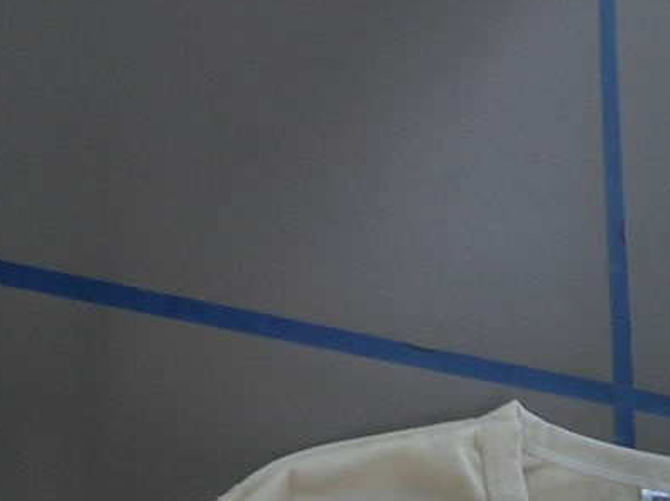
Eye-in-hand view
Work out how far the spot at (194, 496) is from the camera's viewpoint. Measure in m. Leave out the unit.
0.291
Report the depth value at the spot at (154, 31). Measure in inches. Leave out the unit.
14.6
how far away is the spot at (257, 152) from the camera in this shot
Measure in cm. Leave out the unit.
35.8
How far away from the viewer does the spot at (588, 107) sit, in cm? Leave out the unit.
41.7
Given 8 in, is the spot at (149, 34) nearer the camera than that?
no
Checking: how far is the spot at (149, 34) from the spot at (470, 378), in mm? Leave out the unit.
214
